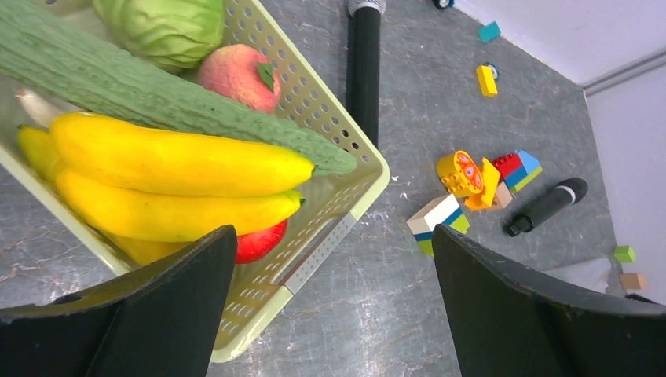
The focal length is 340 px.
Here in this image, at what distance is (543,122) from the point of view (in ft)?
2.184

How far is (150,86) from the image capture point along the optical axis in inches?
8.22

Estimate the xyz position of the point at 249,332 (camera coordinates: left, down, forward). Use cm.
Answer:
(5.6, 9.0, 21.4)

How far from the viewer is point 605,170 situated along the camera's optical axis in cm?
77.0

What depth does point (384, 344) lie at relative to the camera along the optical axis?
14.18 inches

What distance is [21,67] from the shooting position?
181 mm

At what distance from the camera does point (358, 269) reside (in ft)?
1.201

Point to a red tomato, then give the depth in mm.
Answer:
(264,242), 248 mm

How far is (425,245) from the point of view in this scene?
41.2 centimetres

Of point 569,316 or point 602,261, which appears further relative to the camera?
point 602,261

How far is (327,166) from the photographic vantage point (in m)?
0.274

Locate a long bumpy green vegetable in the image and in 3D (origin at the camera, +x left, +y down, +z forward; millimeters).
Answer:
[157,94], at (113, -59, 210)

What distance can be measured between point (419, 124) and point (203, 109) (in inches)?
12.73

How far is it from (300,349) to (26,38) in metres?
0.296

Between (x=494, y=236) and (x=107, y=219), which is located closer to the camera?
(x=107, y=219)

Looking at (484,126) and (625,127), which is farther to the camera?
(625,127)

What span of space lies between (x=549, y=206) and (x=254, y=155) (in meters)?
0.517

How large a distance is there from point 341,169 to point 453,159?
22.1cm

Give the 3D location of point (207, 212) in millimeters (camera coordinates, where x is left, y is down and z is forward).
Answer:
(78, 14, 202)
